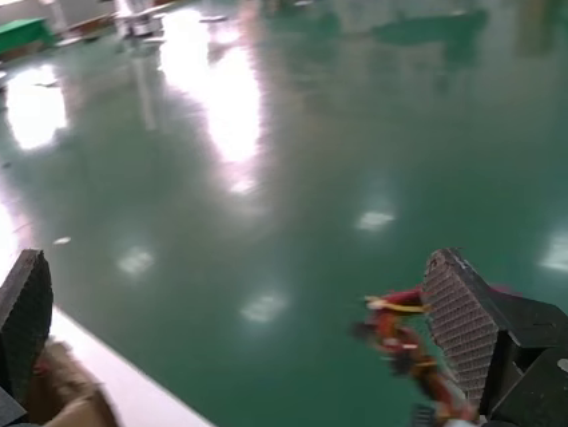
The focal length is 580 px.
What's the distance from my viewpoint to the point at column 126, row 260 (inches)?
105.4 inches

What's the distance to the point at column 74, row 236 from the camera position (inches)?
116.0 inches

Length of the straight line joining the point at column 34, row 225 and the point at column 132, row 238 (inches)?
27.4 inches

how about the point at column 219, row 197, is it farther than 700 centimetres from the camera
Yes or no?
No

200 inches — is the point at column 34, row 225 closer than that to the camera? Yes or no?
Yes

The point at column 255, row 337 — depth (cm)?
212.2 centimetres

